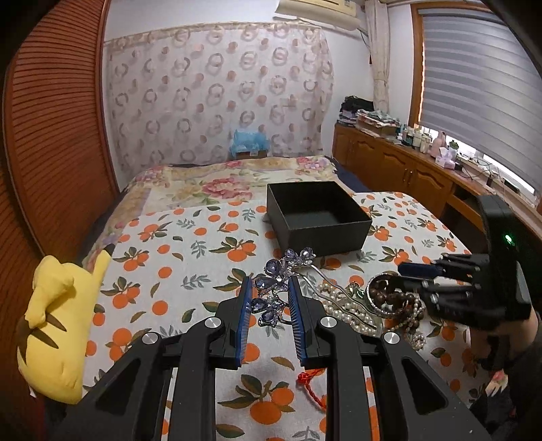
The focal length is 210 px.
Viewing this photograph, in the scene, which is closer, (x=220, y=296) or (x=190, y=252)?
(x=220, y=296)

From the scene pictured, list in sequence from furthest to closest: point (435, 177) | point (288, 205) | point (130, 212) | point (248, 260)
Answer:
point (435, 177)
point (130, 212)
point (288, 205)
point (248, 260)

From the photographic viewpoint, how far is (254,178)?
4.037 feet

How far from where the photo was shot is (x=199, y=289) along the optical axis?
0.787 feet

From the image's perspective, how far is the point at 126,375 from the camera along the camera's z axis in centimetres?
4.6

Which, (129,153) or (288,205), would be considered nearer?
(288,205)

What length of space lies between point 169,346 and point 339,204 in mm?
342

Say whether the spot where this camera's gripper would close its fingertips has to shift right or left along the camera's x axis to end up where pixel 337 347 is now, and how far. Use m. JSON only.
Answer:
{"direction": "right", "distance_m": 0.024}

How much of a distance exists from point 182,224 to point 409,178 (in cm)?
158.0

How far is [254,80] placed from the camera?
1.637 m

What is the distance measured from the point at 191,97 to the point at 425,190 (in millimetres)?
2131

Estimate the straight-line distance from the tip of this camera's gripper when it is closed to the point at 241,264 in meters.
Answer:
0.153

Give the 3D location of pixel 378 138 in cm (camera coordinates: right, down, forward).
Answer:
(95.0, -81.6, 152.7)

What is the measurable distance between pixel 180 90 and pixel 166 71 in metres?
0.268

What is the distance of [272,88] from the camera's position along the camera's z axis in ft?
5.649

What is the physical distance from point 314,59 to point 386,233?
217.1 centimetres

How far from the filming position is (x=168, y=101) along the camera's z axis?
152.5 centimetres

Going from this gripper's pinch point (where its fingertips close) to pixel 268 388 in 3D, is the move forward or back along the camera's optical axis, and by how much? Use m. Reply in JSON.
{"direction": "forward", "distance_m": 0.022}

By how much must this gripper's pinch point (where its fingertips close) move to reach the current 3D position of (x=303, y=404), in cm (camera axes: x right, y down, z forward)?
(3.0, 12.3, 0.9)

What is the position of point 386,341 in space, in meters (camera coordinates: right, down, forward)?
(0.044, 0.042, 0.063)

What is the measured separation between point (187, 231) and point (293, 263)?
0.241 m

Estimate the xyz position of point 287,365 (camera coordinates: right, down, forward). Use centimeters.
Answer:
(1.6, 13.1, 17.3)

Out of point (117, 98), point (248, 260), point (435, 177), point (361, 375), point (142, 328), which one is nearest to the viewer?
point (361, 375)

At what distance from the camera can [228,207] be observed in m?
0.385

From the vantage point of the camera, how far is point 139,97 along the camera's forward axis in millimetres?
1387

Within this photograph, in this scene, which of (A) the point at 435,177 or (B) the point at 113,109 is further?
(B) the point at 113,109

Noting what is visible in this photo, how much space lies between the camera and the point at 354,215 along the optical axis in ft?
1.027
